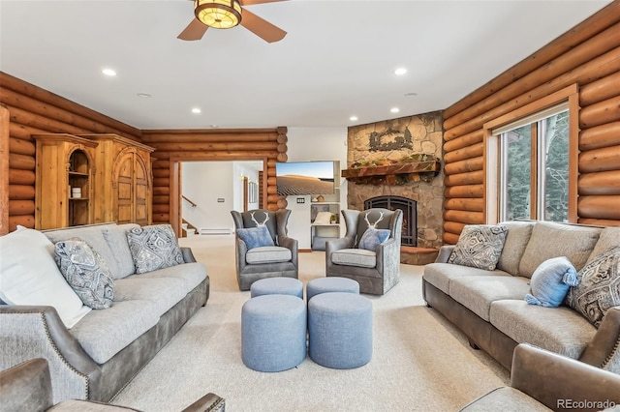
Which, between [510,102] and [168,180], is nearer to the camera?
[510,102]

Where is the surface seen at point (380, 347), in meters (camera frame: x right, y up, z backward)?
(0.55, -1.11, -2.42)

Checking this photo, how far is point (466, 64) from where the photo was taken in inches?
138

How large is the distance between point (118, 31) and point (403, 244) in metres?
5.18

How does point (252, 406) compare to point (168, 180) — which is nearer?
point (252, 406)

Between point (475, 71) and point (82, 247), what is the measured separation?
4.27 metres

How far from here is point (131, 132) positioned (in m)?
6.38

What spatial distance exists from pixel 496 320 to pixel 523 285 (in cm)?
56

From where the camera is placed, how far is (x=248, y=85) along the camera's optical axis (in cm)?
416

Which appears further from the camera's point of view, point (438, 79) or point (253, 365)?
point (438, 79)

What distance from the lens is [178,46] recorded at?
3.07 metres

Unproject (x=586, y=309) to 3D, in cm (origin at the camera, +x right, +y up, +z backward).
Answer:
(156, -59, -175)

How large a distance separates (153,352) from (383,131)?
521 centimetres

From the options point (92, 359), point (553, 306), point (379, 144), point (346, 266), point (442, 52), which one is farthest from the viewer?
point (379, 144)

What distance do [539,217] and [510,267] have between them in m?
1.11

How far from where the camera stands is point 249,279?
384cm

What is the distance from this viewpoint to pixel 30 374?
3.42 ft

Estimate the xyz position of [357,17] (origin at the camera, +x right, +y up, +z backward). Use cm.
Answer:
(40, 157, -258)

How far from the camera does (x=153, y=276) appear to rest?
9.12ft

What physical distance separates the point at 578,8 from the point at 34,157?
611cm

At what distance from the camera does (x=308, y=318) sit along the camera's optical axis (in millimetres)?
2291

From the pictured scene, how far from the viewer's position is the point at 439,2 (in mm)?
2391

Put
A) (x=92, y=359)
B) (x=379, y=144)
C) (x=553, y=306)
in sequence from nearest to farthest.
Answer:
(x=92, y=359), (x=553, y=306), (x=379, y=144)
